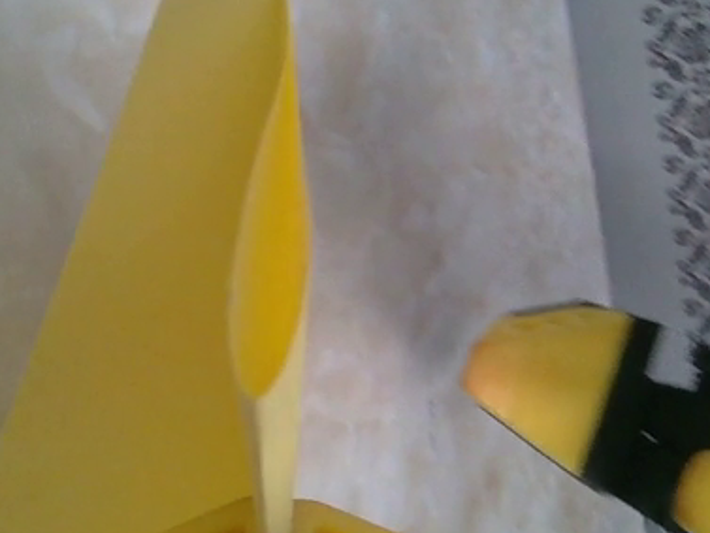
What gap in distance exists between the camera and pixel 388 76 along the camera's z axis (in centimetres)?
31.0

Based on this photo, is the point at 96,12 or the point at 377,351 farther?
the point at 377,351

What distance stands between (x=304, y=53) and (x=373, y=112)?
4.8 centimetres

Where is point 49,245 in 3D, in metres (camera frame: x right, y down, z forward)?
(-0.069, -0.005, 0.162)

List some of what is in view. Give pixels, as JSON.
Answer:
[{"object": "paper", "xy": [155, 355]}]

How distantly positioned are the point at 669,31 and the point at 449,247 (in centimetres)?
37.2

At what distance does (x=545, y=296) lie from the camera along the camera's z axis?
1.494 ft

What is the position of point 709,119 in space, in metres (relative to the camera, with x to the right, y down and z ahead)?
(0.272, -0.114, 0.602)

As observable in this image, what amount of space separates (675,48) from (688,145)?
0.08m

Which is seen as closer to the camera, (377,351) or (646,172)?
(377,351)

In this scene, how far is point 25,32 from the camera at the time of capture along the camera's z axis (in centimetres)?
16.0

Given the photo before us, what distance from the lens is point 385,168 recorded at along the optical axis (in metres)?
0.30

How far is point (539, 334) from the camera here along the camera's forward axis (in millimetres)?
248

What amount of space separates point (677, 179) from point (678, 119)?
0.05 m

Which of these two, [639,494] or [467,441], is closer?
[639,494]

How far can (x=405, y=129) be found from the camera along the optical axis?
319 mm

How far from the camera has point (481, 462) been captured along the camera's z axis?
0.35 m

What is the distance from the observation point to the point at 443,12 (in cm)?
36.5
